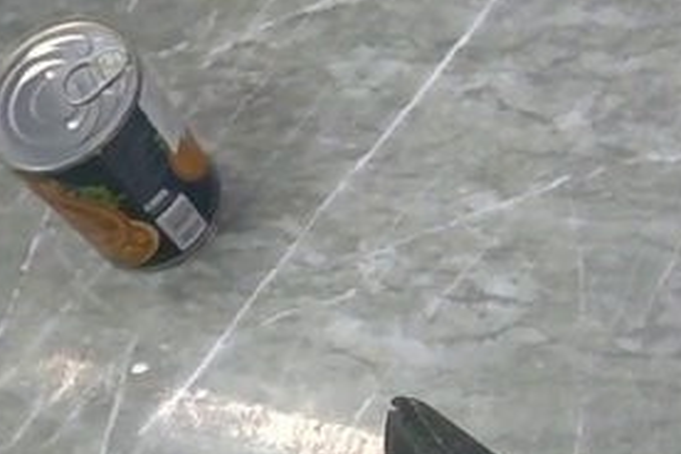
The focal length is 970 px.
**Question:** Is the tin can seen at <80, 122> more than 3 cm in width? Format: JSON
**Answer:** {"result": true}

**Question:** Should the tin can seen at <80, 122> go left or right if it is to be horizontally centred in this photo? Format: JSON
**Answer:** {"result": "right"}

